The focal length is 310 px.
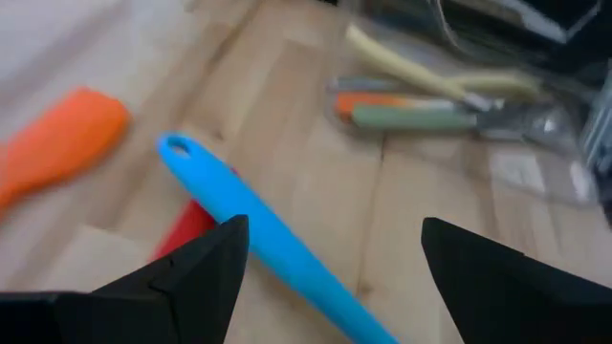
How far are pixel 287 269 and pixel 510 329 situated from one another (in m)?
0.094

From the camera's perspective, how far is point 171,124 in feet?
0.692

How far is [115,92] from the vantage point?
0.702ft

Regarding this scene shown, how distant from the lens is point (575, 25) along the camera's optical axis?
31.9 cm

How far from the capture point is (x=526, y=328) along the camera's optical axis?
0.206 feet

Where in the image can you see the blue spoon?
[258,234]

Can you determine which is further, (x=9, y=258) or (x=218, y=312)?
(x=9, y=258)

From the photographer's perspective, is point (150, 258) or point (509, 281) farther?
point (150, 258)

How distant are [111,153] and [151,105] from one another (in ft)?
0.156

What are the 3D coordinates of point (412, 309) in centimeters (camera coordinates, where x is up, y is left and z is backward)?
(-8.1, -6.2, -18.4)

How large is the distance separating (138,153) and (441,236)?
178 mm

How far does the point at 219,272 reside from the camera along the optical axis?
0.081 m

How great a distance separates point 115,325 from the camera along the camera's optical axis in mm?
45

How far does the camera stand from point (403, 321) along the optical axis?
0.178 meters

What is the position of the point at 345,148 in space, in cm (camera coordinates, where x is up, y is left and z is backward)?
(2.1, -2.9, -24.7)

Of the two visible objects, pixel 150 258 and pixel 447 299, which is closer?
pixel 447 299

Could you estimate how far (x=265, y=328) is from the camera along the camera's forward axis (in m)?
0.153

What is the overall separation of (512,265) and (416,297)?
13.5cm
